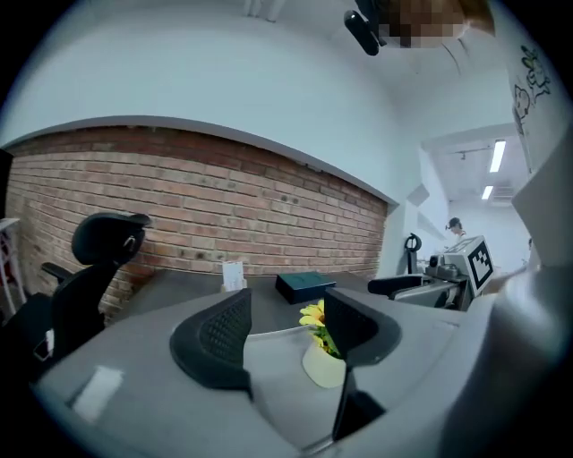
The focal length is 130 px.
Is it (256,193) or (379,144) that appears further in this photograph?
(379,144)

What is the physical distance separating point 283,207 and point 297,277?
1.207 ft

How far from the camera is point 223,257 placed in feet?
2.016

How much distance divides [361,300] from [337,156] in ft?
2.648

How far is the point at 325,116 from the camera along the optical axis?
64.9cm

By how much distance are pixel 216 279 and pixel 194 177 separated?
18.89 inches

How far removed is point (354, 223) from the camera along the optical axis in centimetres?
98.0

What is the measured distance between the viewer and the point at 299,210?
77.1cm

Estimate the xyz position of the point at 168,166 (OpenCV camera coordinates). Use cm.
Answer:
(-54.7, -27.8, 47.3)

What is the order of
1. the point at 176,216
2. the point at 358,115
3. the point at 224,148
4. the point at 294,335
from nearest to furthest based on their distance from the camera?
the point at 294,335, the point at 176,216, the point at 224,148, the point at 358,115

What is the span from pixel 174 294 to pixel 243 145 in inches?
28.21

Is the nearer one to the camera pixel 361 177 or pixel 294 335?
pixel 294 335

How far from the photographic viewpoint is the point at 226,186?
59.7cm

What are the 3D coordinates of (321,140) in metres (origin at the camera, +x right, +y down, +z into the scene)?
(0.183, -0.465, 0.647)

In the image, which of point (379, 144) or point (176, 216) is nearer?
point (176, 216)

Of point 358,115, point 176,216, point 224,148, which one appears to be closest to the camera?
point 176,216

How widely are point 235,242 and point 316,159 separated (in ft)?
1.938

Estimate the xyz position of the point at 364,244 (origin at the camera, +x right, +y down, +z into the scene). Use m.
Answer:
(0.660, 0.151, 1.068)

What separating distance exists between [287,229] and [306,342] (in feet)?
1.798

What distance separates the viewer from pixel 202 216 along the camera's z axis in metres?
0.563

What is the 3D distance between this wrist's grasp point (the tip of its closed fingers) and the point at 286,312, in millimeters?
400

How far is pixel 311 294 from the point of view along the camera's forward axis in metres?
0.519

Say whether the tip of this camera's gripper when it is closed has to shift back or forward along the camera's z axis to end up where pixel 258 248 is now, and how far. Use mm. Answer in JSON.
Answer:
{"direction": "forward", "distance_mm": 576}

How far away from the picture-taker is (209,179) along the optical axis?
0.561 meters

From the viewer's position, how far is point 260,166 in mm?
657

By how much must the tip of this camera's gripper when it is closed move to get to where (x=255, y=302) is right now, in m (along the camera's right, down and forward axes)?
(-0.126, 0.225, 0.343)

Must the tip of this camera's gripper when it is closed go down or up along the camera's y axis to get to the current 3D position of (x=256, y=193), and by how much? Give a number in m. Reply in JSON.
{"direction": "up", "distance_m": 0.222}
